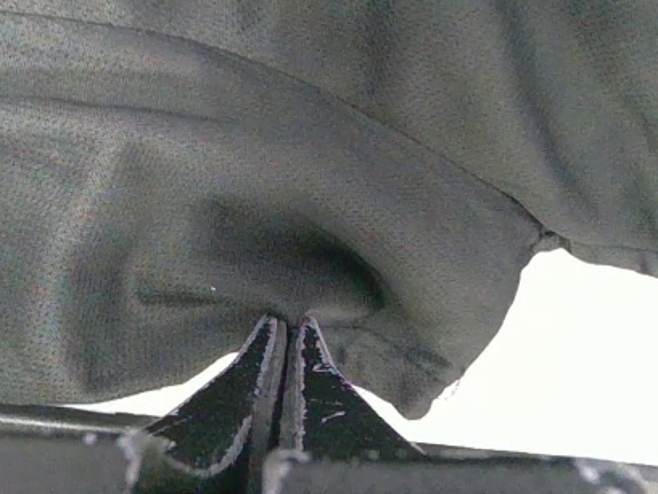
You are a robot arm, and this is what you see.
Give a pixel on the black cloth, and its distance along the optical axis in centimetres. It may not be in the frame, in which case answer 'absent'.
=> (288, 105), 15 cm
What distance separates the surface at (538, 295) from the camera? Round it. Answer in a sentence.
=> The camera is separated from the surface at (538, 295) by 19 cm.
